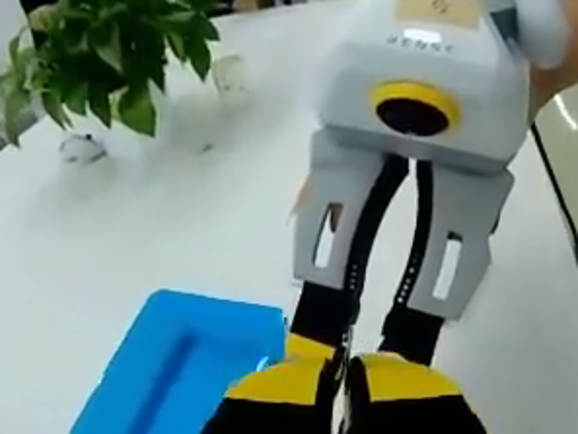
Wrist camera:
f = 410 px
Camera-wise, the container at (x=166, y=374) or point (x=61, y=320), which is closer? Looking at the container at (x=166, y=374) and point (x=61, y=320), what sits nearer the lens is the container at (x=166, y=374).
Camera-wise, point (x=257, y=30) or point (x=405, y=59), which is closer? Looking at point (x=257, y=30) and point (x=405, y=59), what sits nearer the lens is point (x=405, y=59).
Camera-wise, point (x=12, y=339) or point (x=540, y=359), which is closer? Looking at point (x=12, y=339) and point (x=540, y=359), what sits nearer the lens is point (x=540, y=359).
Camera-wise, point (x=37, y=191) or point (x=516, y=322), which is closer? Looking at point (x=37, y=191) and point (x=516, y=322), what sits nearer the lens is point (x=516, y=322).
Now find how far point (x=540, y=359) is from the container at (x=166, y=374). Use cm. The 3D distance between the container at (x=166, y=374) and point (x=540, y=359) comes to 29.9 centimeters.
